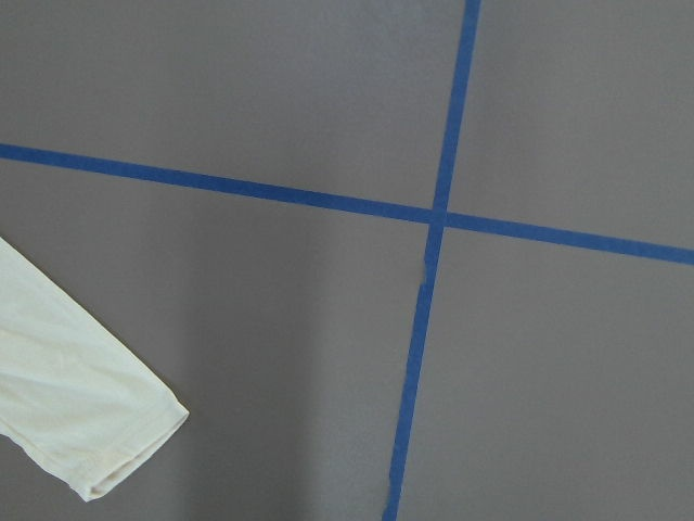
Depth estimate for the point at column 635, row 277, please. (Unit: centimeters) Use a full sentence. Seen from the camera, the point at column 635, row 277 lies at a depth of 34.2 cm.
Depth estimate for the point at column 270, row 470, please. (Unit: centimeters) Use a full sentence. Seen from the camera, the point at column 270, row 470 lies at a depth of 35.3 cm.
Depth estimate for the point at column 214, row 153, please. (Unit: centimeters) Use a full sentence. Seen from the camera, the point at column 214, row 153 lies at a depth of 35.0 cm.
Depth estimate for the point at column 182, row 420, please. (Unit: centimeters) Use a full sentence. Seen from the camera, the point at column 182, row 420 lies at a depth of 35.3 cm.
